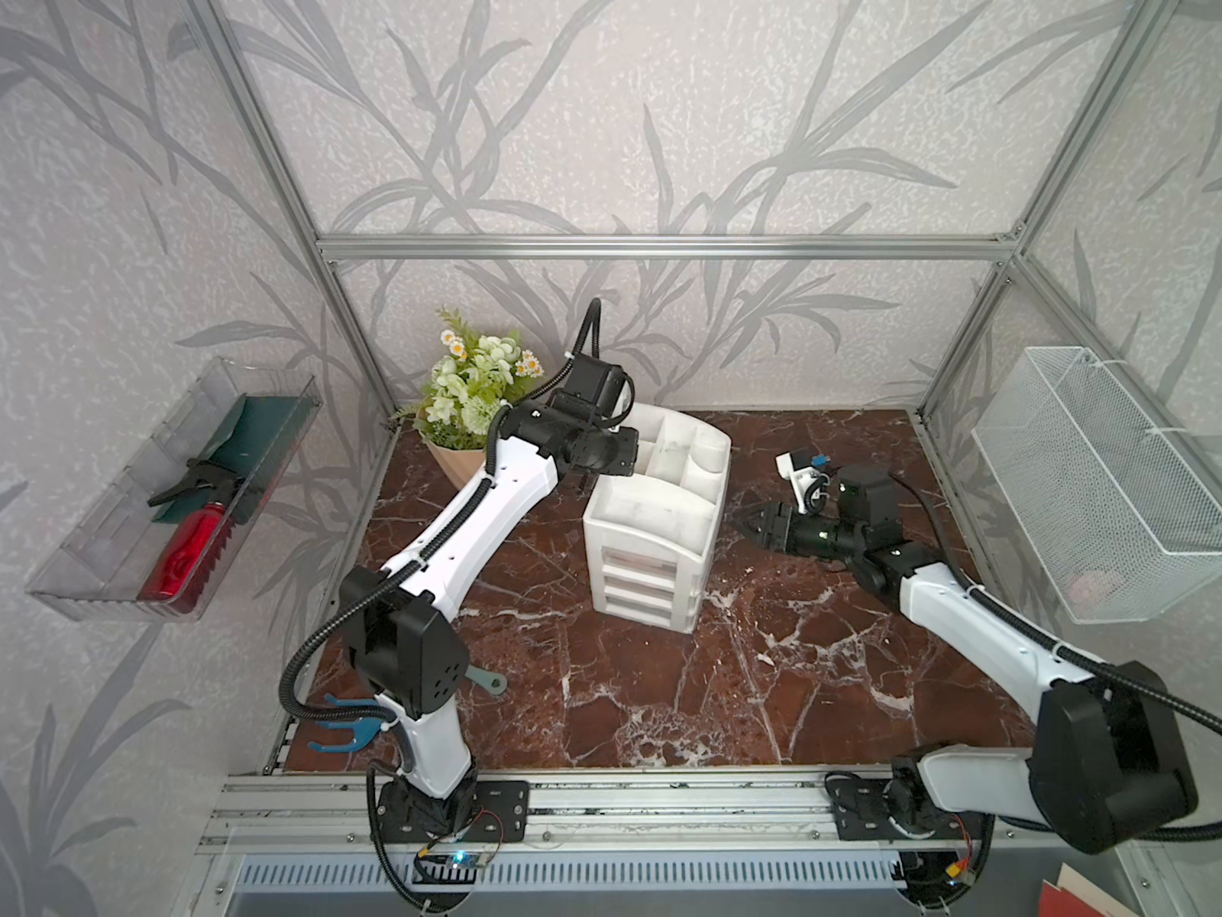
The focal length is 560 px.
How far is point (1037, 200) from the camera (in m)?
0.900
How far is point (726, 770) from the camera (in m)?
0.798
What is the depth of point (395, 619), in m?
0.520
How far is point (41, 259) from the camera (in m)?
0.537
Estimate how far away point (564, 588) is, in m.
0.965
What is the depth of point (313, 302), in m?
0.988
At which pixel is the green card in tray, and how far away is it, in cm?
(262, 430), 77.5 cm
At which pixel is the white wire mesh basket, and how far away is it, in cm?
(1136, 513), 61.9 cm
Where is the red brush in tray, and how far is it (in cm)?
(180, 577), 56.6 cm
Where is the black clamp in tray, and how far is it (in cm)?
(223, 482), 66.6 cm
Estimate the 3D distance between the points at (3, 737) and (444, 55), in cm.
90.6
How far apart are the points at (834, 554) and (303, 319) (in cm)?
93.3
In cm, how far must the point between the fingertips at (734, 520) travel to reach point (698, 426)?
15.5
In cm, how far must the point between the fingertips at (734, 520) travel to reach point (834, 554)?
15.5
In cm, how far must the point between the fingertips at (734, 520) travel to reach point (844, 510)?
17.8
